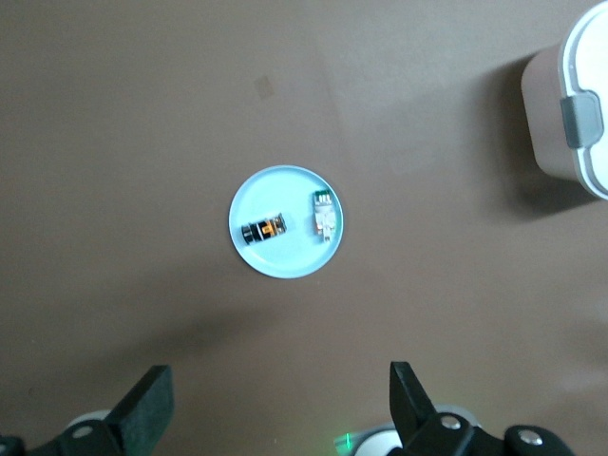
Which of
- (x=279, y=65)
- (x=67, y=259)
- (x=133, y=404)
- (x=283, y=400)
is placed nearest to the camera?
(x=133, y=404)

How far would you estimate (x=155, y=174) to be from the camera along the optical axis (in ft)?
1.954

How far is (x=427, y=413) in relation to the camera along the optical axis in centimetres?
11.4

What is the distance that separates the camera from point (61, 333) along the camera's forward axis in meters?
0.650

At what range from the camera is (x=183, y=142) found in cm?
58.6

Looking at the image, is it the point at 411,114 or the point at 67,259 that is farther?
the point at 67,259

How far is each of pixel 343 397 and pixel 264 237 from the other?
0.337 meters

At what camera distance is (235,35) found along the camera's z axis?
55.5 cm

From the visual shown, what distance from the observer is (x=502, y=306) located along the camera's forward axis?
25.35 inches

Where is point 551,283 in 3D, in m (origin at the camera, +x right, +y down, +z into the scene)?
(0.426, 0.090, 0.636)

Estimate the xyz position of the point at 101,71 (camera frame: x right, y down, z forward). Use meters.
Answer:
(-0.318, -0.248, 0.564)

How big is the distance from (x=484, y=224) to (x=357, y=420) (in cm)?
42.5

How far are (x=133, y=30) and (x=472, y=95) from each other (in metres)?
0.531

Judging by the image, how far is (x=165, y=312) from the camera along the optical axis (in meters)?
0.642

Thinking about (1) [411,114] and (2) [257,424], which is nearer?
(1) [411,114]

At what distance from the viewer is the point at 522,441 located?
0.094 meters

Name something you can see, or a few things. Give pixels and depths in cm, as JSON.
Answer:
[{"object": "orange switch", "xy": [264, 230], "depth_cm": 59.7}, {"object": "white box", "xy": [588, 67], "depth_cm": 42.3}, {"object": "light blue plate", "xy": [285, 268], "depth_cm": 62.4}]

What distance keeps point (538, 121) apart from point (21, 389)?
3.222 ft
